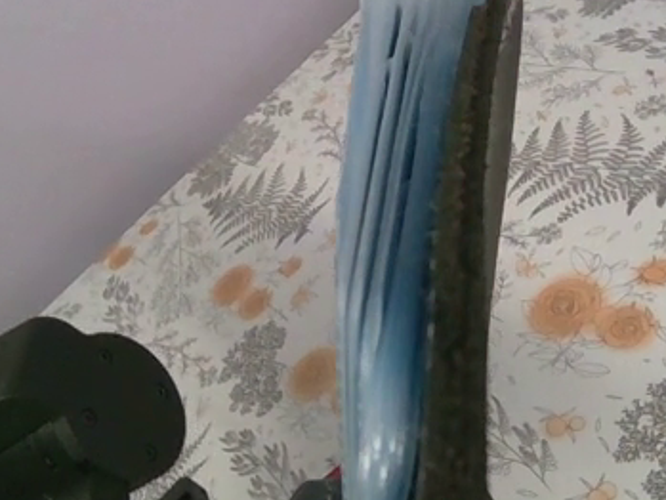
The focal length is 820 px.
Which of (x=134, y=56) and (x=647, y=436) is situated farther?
(x=134, y=56)

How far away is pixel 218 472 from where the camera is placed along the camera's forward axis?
53.9 centimetres

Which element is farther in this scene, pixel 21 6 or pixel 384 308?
pixel 21 6

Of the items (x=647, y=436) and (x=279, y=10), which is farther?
(x=279, y=10)

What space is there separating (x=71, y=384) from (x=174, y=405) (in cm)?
4.6

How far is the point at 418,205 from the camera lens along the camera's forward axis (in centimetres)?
8.0

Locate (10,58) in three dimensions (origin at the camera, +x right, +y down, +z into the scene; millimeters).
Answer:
(-291, -175, 758)

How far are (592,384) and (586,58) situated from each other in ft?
0.951

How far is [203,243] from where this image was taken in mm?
733

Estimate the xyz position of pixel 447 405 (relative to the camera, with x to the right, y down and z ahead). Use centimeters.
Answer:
(1.0, 1.3, 7.1)

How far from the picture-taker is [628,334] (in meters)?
0.436

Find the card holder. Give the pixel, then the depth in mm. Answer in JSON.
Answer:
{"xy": [466, 243], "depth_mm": 75}

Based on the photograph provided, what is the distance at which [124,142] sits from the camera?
837 millimetres

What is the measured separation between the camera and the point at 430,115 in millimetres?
83

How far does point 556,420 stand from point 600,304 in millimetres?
75

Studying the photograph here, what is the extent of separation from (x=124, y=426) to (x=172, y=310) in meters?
0.398

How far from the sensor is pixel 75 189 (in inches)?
32.62

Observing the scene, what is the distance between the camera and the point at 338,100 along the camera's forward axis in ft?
2.527
